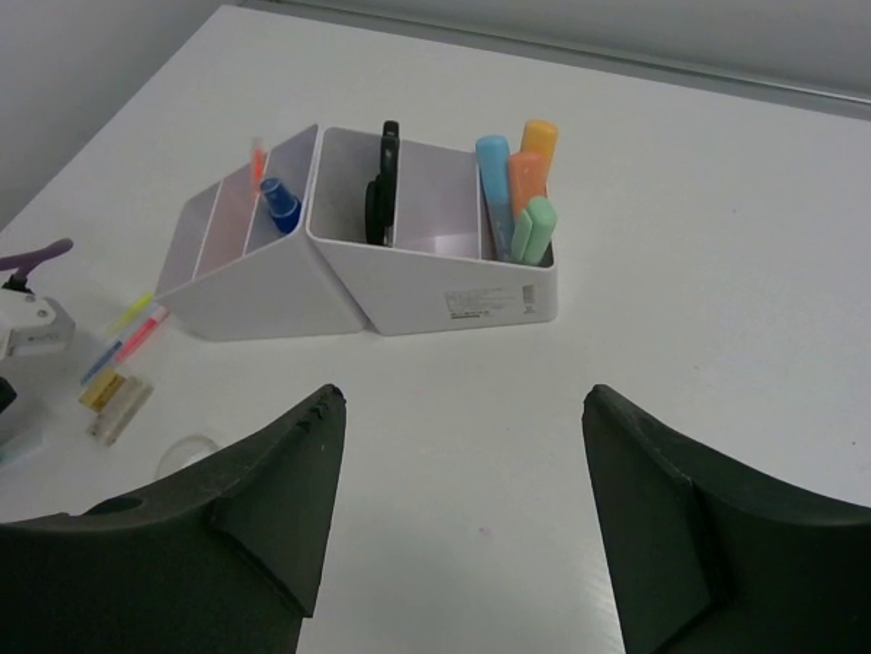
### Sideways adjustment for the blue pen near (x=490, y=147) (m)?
right 0.017 m

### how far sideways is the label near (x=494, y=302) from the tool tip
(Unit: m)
right 0.020 m

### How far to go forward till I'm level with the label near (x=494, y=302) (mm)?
around 191 mm

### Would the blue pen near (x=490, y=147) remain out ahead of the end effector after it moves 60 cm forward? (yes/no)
no

